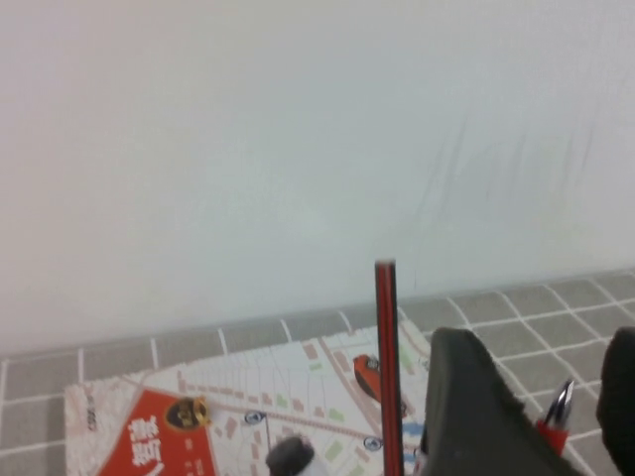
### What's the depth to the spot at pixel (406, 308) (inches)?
19.2 inches

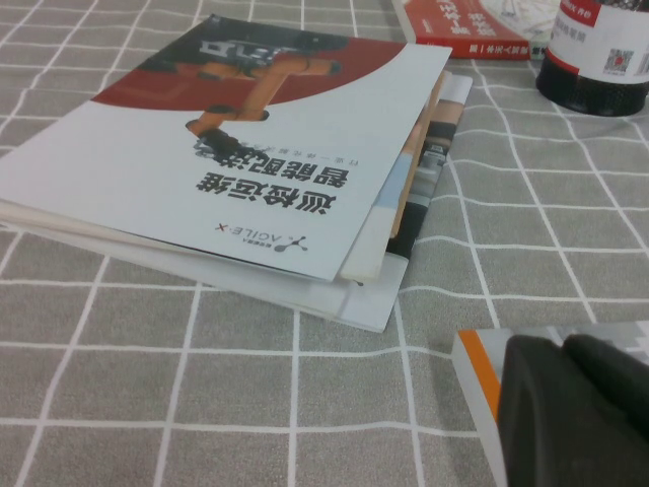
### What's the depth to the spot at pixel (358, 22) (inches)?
22.0 inches

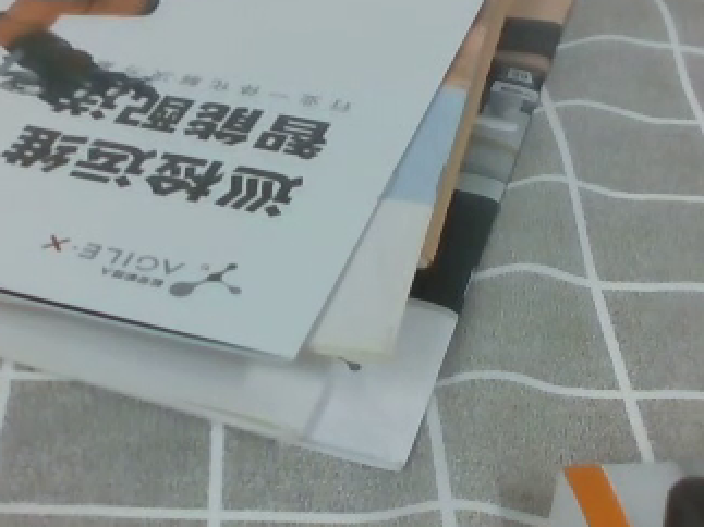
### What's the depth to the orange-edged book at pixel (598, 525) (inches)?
10.1 inches

